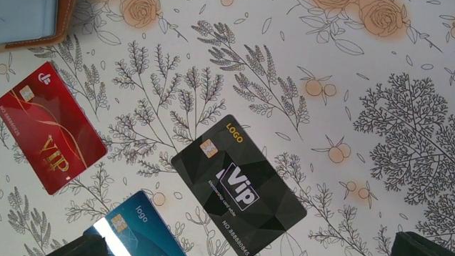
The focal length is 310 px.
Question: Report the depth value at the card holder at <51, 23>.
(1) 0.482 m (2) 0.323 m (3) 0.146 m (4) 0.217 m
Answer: (4)

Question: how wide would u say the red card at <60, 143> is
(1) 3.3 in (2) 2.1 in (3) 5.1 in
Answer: (2)

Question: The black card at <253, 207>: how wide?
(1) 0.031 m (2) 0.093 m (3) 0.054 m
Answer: (3)

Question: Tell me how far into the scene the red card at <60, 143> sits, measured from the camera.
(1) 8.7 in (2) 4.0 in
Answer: (1)

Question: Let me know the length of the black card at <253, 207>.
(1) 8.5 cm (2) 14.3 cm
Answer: (1)

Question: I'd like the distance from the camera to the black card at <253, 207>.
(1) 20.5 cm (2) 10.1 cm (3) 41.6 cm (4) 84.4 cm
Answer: (1)

